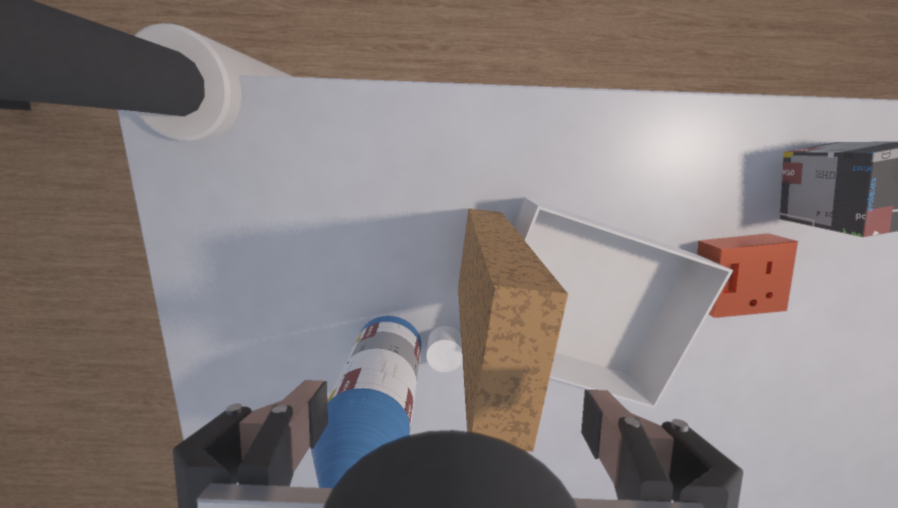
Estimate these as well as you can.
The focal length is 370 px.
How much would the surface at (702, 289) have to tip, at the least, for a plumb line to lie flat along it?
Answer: 0 deg
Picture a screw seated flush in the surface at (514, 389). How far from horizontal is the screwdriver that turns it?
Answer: 90 deg
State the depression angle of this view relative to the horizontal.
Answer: 74 deg
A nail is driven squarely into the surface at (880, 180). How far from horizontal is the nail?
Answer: 90 deg
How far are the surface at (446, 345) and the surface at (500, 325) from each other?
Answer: 212 mm
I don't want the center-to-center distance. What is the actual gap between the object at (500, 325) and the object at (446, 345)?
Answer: 44 mm
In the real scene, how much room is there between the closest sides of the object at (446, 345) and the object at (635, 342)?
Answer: 16 mm
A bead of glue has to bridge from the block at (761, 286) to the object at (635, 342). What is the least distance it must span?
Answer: 4 mm
